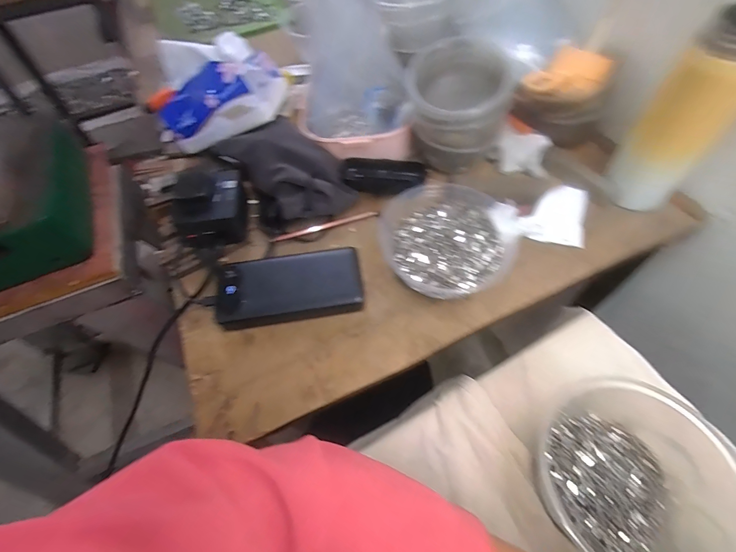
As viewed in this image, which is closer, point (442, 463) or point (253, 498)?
point (253, 498)

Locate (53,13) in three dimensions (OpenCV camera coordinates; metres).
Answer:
(-1.074, -0.897, 1.229)

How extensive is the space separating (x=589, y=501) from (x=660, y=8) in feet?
1.618

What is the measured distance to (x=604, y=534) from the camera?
29.9 centimetres

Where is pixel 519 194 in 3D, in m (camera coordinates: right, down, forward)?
(0.207, -0.111, 0.491)

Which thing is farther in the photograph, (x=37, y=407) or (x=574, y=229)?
(x=37, y=407)

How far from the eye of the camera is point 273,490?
19.5cm

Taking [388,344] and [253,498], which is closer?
[253,498]

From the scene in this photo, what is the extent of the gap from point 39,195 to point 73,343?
2.714 ft

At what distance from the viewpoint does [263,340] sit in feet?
1.238

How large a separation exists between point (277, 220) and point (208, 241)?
0.084 metres

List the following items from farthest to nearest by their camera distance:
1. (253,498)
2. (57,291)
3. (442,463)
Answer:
1. (57,291)
2. (442,463)
3. (253,498)

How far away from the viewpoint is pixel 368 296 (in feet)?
1.282

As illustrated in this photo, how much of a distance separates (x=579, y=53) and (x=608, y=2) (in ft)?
0.193

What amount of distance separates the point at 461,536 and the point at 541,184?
0.421 m

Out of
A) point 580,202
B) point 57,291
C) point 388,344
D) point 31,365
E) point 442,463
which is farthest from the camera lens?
point 31,365

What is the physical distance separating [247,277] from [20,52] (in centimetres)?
174.6

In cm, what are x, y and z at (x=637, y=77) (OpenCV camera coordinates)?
(30.8, -22.6, 41.1)

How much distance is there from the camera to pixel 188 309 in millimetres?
394

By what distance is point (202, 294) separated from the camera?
389mm

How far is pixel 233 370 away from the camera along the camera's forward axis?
1.177 ft

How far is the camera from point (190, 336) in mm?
385

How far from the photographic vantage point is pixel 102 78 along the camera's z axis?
199.6 centimetres
